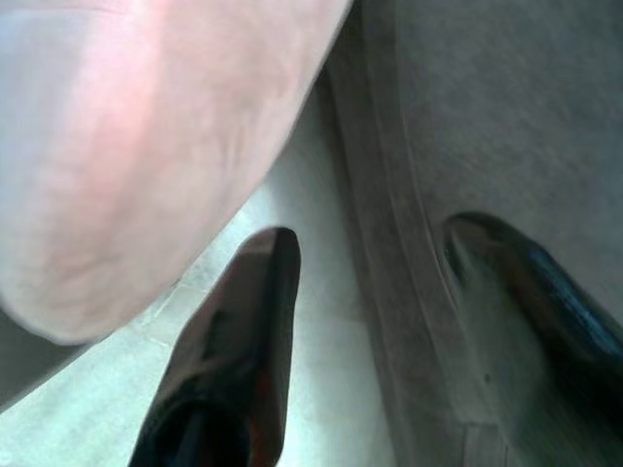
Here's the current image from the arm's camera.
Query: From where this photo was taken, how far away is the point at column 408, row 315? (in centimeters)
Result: Close to 49.3 centimeters.
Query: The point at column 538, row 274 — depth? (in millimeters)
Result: 68 millimeters, roughly.
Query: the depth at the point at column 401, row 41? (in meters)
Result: Its depth is about 0.400 meters.
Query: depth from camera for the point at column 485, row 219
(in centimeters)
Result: 8.7 centimeters.
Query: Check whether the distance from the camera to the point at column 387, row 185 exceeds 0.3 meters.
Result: Yes
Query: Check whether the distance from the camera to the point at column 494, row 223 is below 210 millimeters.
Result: Yes
